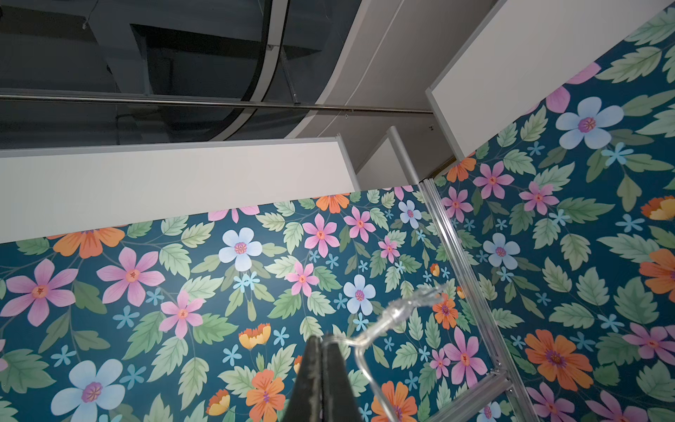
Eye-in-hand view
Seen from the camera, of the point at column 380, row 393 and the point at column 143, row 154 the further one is the point at column 143, row 154.
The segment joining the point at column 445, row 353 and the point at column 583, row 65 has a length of 652 millimetres.
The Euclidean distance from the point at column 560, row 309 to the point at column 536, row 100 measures 442 millimetres.
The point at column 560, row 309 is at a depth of 517 millimetres.
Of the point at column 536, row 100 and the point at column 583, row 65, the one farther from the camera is the point at column 536, row 100.
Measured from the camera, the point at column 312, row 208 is 609 millimetres away.
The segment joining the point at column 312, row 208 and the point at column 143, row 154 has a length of 465 millimetres.
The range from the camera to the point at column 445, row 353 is 598 millimetres.
